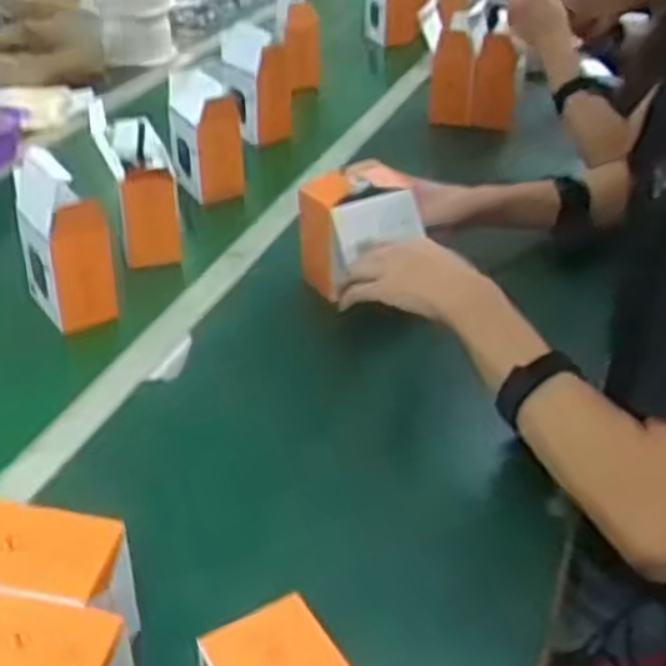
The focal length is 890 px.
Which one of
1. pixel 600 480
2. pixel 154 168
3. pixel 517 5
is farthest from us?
pixel 517 5

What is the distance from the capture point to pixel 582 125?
50.75 inches

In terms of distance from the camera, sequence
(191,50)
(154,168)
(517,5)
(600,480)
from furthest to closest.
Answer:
1. (191,50)
2. (517,5)
3. (154,168)
4. (600,480)

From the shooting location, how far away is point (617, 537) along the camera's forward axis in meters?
0.650

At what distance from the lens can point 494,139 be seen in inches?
56.78

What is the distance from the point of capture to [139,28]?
5.578 ft

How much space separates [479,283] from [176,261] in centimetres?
41.2

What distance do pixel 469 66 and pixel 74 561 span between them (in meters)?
1.146

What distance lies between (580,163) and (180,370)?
0.698 m

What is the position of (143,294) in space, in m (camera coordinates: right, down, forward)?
(-0.229, -0.047, 1.062)

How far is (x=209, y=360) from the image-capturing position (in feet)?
2.915

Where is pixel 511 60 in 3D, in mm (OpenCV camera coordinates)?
(290, -444, 1460)

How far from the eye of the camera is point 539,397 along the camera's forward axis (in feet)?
2.286

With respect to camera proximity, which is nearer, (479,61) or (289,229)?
(289,229)

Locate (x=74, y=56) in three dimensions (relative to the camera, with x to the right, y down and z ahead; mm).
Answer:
(-505, -540, 1695)

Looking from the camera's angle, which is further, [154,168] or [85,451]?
[154,168]

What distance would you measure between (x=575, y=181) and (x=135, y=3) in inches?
39.66

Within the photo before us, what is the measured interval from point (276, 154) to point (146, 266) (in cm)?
46.6

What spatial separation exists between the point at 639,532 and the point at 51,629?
0.392m

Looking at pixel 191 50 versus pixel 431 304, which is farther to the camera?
pixel 191 50

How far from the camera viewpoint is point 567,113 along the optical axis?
1312 mm

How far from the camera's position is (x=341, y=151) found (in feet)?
4.765

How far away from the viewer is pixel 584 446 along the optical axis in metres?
0.668
